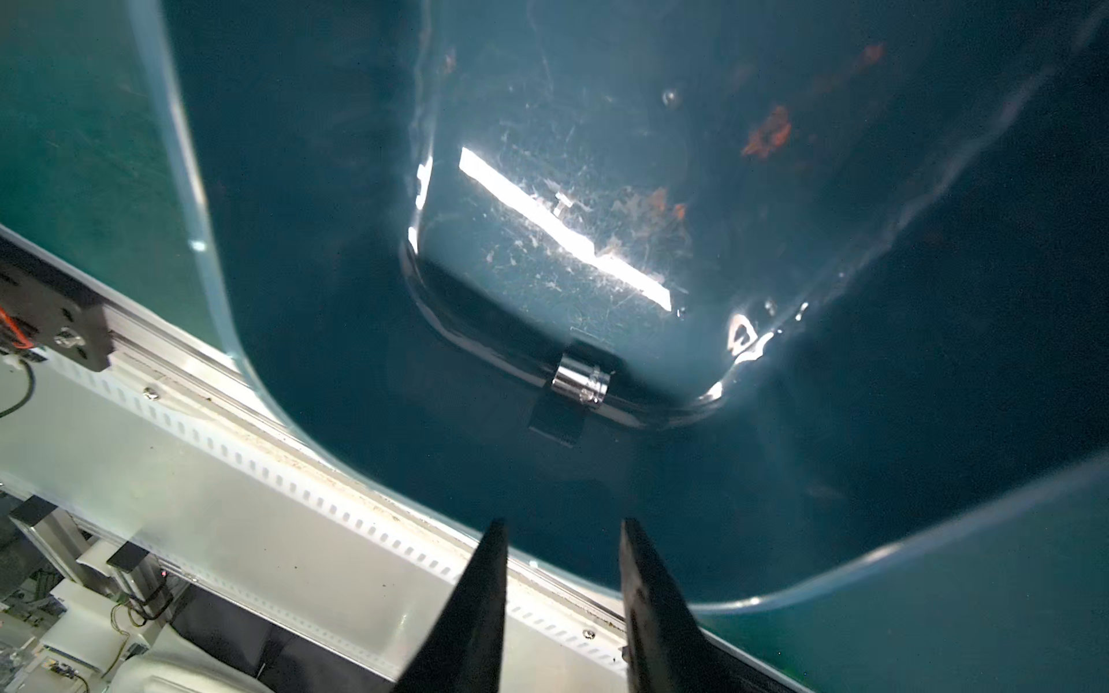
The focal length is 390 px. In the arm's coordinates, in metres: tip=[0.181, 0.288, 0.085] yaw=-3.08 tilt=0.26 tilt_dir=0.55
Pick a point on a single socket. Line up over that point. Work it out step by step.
Single socket: pixel (580, 384)
Going straight down, the gripper lands at: (594, 379)
Offset right in the image ~ -0.005 m
Offset up in the image ~ -0.002 m
Image right, in the arm's axes = (cos(yaw), sin(yaw)) = (cos(-3.08), sin(-3.08)) = (-0.998, -0.062)
Image up, in the arm's axes = (-sin(yaw), cos(yaw)) = (0.062, -0.998)
Move = offset right * image right + offset up * image up = -0.005 * (-0.998, -0.062) + (-0.002) * (0.062, -0.998) = (0.005, 0.002) m
New position = tip + move = (0.181, 0.288) + (0.005, 0.002) = (0.186, 0.290) m
Length of the move = sqrt(0.005**2 + 0.002**2) = 0.005 m
Lined up already (within 0.02 m)? 0.005 < 0.02, so yes
